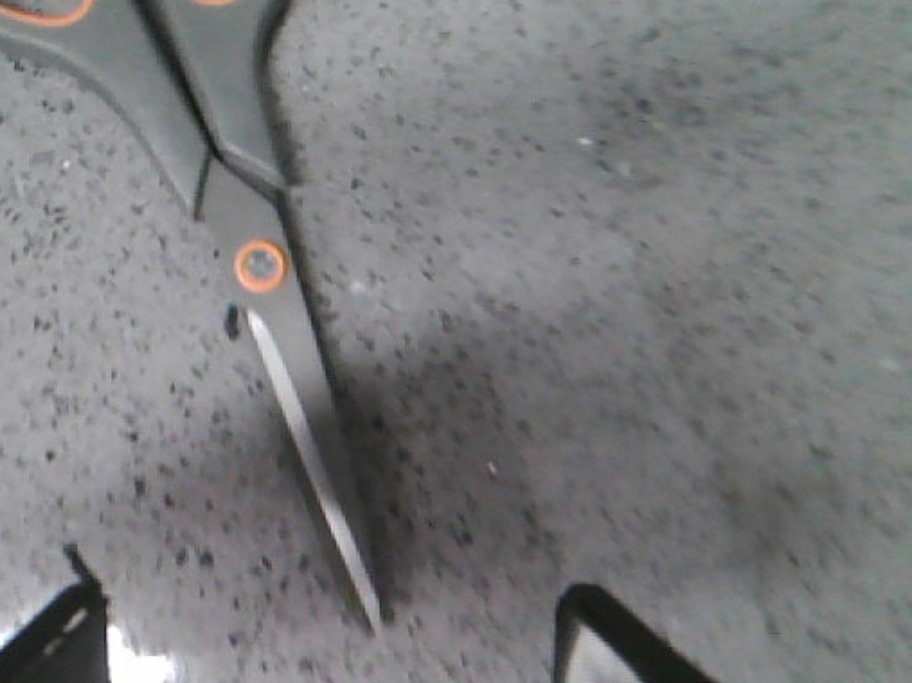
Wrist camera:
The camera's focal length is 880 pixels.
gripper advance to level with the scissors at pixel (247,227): 9.4 centimeters
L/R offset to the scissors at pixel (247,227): Left 2.0 centimeters
